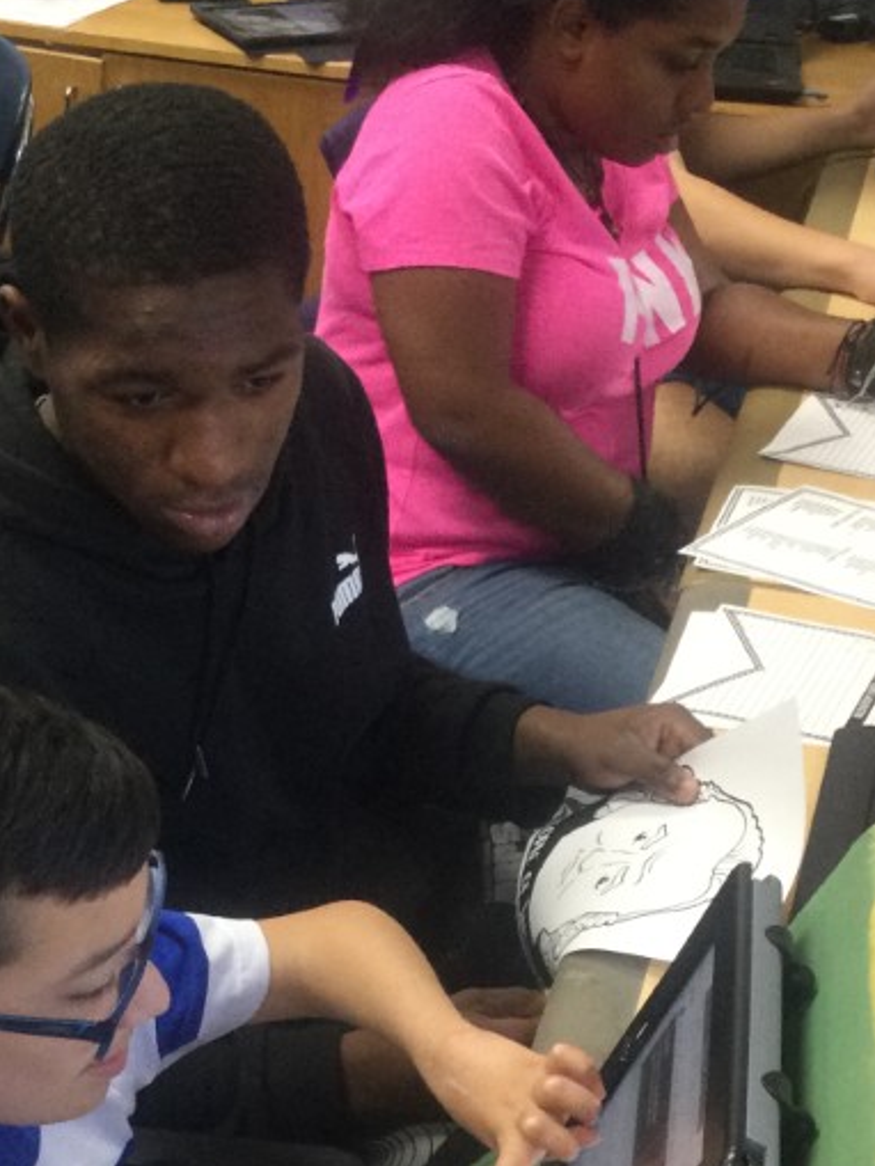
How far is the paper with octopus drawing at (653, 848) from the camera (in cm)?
149.7
